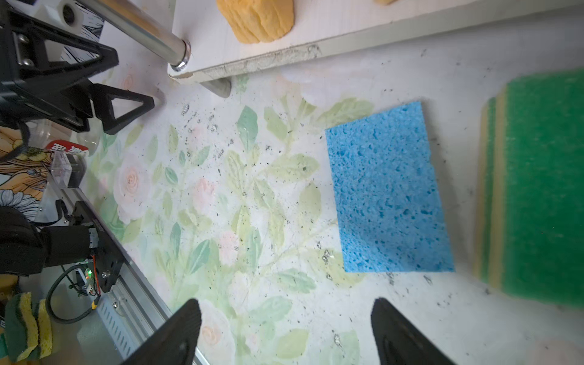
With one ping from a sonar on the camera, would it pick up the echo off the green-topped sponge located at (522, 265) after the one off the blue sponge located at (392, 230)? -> No.
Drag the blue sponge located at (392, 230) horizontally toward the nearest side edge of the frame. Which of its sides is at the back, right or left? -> Left.
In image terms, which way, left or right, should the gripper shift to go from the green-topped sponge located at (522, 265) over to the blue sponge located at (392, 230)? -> Left.
